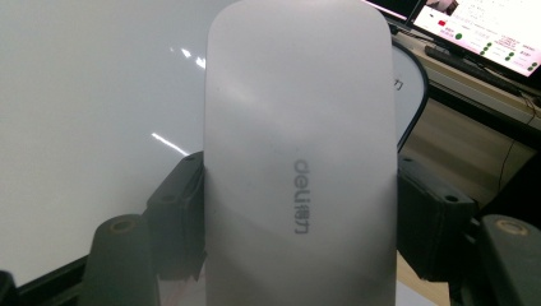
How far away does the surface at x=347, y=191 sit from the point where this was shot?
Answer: Estimated at 8.3 cm.
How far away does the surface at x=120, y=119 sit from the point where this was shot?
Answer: Estimated at 19.3 cm.
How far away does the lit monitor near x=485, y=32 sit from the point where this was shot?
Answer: Estimated at 131.2 cm.
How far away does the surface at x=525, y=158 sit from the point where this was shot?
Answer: Estimated at 119.3 cm.
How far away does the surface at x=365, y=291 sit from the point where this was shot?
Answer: Estimated at 8.3 cm.
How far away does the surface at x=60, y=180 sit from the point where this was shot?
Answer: Estimated at 18.6 cm.
